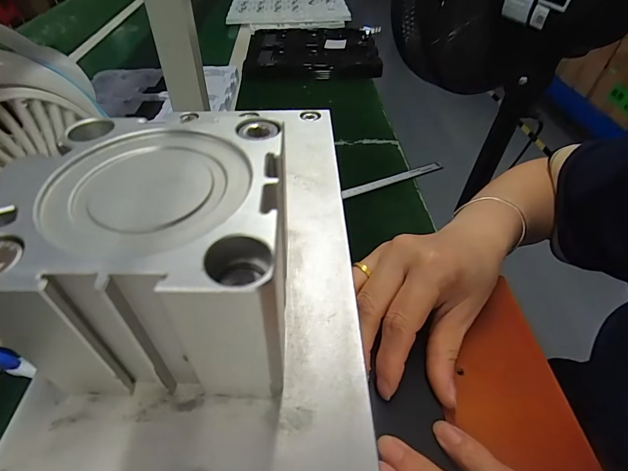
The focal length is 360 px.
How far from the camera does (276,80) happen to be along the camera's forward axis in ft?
2.646

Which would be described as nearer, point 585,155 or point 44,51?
point 44,51

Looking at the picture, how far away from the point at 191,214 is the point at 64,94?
30.7 centimetres

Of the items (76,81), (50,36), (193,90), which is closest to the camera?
(76,81)

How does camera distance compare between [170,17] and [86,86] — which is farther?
[170,17]

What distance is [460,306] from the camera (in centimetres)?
22.2

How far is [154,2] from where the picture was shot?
0.357 meters

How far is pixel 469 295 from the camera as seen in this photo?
0.222 metres

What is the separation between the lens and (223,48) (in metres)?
1.097

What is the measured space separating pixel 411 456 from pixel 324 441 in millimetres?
130

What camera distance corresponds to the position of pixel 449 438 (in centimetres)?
18.9

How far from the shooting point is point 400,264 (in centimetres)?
21.5

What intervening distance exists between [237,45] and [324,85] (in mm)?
384

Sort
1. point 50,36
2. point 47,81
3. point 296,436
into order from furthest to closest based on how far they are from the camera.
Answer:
1. point 50,36
2. point 47,81
3. point 296,436

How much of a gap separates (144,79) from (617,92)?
202.8 cm

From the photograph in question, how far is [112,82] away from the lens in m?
0.743

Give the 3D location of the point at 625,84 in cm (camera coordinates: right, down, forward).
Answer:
(138.4, -67.6, 169.7)

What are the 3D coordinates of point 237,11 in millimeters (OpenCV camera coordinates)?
(-260, -759, 1185)

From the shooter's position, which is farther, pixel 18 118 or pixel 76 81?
pixel 76 81

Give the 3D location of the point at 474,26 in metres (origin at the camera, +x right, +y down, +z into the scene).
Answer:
(0.240, -0.314, 0.553)

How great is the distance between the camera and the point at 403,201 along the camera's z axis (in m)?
0.516

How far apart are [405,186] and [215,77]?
0.477 m

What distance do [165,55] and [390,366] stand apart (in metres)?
0.406
